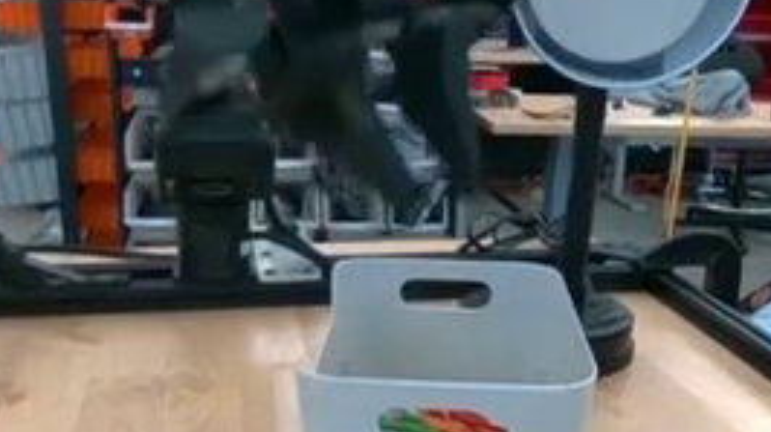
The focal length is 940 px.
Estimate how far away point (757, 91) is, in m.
3.117
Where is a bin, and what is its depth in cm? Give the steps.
Pixel: (418, 387)
Opposite edges: (299, 391), (588, 403)
Size in pixels = sqrt((588 - 299)**2 + (403 - 391)**2) = 289 px
Physical size ~ 12.6 cm
Depth = focal length * physical size / size in pixels = 940 * 12.6 / 289 = 41.0 cm
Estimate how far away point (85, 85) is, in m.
2.616
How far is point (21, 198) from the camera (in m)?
2.822
